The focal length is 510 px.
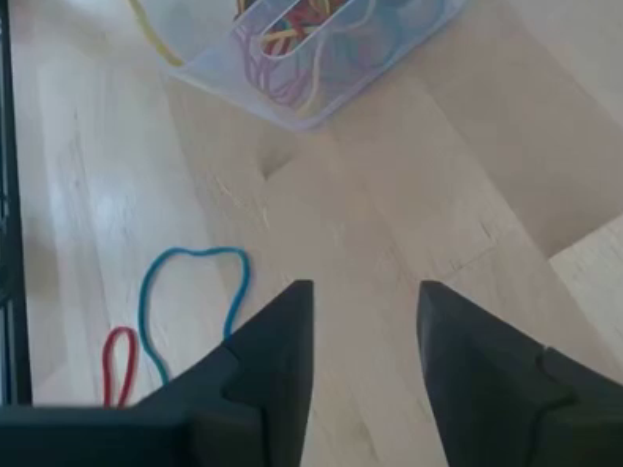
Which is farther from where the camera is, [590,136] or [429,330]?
[590,136]

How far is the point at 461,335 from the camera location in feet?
0.265

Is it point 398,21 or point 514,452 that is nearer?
point 514,452

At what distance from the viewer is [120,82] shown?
39.6cm

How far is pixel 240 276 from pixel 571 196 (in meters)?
0.161

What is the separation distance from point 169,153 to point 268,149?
0.086 meters

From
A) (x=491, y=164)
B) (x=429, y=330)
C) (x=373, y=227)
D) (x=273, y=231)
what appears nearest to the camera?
(x=429, y=330)

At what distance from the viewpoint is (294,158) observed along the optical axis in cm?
26.8

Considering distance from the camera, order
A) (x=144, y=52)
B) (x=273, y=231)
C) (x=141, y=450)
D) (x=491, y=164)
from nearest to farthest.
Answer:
(x=141, y=450)
(x=491, y=164)
(x=273, y=231)
(x=144, y=52)

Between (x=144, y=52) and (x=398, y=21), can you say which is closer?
(x=398, y=21)

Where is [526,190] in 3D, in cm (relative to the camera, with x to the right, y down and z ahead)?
(8.2, -1.7, 19.4)

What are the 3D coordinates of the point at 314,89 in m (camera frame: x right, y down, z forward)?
(0.002, -0.068, 0.241)

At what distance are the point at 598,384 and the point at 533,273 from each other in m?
0.128

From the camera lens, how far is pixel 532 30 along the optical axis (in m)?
0.209

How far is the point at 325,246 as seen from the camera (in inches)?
9.53

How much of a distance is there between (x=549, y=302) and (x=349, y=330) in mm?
83

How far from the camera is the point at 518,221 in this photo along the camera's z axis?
19.2 centimetres

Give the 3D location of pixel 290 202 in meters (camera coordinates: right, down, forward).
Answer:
(-0.010, -0.016, 0.262)

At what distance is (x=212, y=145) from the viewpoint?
12.22 inches

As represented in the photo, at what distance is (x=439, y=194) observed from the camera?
214mm

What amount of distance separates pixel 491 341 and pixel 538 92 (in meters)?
0.158

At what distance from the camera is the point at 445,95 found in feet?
0.740

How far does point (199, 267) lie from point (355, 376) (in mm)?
117
